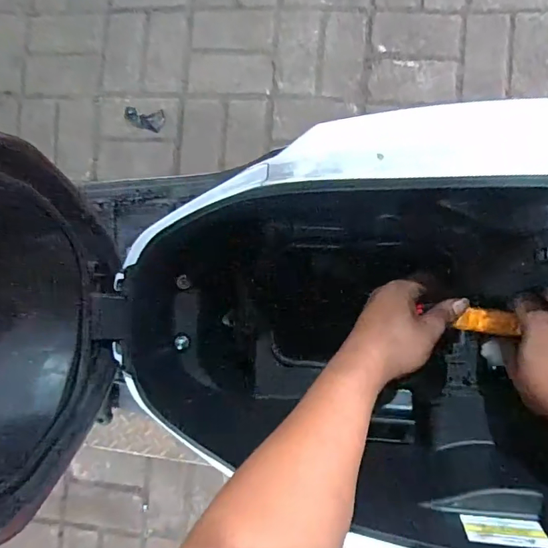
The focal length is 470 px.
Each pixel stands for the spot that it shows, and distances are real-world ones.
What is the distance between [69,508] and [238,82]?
114.5 cm

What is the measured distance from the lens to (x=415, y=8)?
1048mm

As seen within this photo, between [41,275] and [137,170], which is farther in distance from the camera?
[137,170]

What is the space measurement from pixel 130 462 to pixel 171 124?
85.3cm

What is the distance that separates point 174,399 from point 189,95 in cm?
79.2

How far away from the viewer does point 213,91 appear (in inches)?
44.02

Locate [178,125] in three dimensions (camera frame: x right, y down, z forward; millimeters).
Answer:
(-233, -362, 1133)

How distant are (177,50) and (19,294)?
87.6 cm

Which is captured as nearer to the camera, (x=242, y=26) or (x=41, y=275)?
(x=41, y=275)

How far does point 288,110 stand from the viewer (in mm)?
1097

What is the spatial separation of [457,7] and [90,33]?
2.914 feet

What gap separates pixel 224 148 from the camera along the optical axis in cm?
111.9

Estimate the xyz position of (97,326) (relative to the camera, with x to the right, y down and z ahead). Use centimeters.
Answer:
(-20.9, 6.2, 55.6)

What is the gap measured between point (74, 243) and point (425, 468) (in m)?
0.44

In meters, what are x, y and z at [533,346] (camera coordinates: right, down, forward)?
(0.216, 0.060, 0.385)

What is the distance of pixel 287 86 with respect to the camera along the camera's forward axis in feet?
3.58

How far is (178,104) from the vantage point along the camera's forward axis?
3.702 feet

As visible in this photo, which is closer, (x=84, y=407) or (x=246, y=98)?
(x=84, y=407)

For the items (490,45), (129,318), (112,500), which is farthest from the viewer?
(112,500)

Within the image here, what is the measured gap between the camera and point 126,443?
117.8 cm

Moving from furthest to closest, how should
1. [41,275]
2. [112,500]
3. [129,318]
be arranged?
[112,500] → [129,318] → [41,275]

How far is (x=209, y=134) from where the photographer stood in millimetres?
1122

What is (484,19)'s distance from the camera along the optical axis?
3.377 ft
